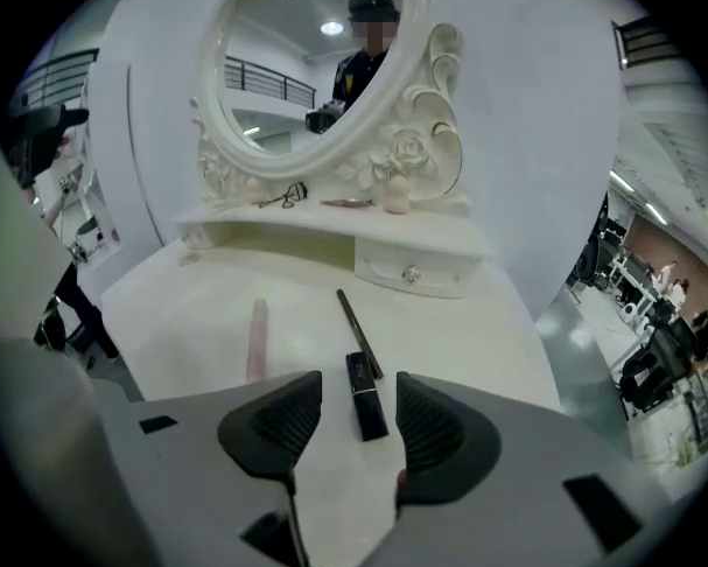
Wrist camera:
(1) Point to a short black lipstick tube, then give the depth in centimeters.
Solution: x=366, y=406, 12.4 cm
(2) Point to a pink tube, then give the depth in centimeters.
Solution: x=258, y=341, 18.3 cm
(3) Where in the image do you see a knob, and how far from the camera (in centimeters)?
Solution: x=412, y=273, 21.9 cm
(4) how far apart the spot at pixel x=436, y=177 and the spot at pixel x=357, y=392
Report lengths in centimeters.
Solution: 31.0
(5) Report the depth value at the spot at pixel x=316, y=253. Report lengths in centimeters.
Solution: 34.3
(6) What is the Euclidean distance between the spot at pixel x=356, y=286 and the thin black pencil at x=357, y=331? Report lengths in centimeters.
Solution: 8.5
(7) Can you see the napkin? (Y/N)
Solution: N
